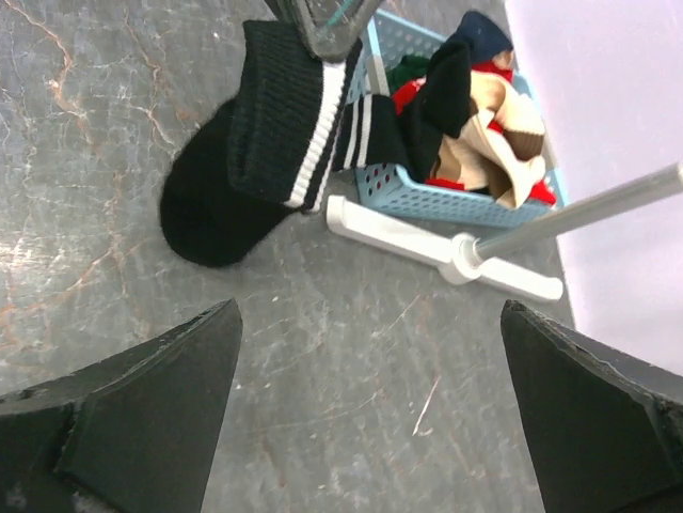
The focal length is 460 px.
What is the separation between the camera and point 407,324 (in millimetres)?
478

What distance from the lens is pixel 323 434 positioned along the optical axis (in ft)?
1.28

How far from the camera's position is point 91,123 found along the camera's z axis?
0.37 metres

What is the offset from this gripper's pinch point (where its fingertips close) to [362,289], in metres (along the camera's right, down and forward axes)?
(0.012, 0.015, 0.311)

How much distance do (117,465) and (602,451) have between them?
0.283 ft

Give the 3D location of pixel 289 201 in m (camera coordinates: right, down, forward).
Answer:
(-0.018, -0.019, 0.165)

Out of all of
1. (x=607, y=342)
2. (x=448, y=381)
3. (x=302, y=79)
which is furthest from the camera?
(x=607, y=342)

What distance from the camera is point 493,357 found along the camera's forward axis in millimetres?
535

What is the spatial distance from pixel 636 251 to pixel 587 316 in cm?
11.7

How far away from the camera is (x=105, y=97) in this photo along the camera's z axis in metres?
0.38

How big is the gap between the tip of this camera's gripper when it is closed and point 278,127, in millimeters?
70

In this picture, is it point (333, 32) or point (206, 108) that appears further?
point (206, 108)

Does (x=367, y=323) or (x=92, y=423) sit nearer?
(x=92, y=423)

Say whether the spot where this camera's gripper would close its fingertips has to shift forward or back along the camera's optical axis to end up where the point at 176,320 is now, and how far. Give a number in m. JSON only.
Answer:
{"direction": "forward", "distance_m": 0.207}

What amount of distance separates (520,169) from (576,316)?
1.021 ft

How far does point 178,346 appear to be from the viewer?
0.346ft

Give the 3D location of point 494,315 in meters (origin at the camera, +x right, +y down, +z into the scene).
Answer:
(0.190, 0.073, 0.559)

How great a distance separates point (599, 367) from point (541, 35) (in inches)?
35.52

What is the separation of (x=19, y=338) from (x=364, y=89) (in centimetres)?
36.2

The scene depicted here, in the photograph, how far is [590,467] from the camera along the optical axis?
0.280 feet

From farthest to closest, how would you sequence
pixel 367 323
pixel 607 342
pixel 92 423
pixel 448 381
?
pixel 607 342
pixel 448 381
pixel 367 323
pixel 92 423

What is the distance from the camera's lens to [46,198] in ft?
1.10

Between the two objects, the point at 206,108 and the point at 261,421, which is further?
the point at 206,108

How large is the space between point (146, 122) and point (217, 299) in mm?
159

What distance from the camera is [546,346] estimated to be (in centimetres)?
10.7

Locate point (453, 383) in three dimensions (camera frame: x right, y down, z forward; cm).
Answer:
(12.0, 13.6, 48.7)

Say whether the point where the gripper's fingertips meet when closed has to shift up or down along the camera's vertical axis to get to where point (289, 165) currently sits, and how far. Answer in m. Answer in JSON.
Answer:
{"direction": "up", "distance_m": 0.049}
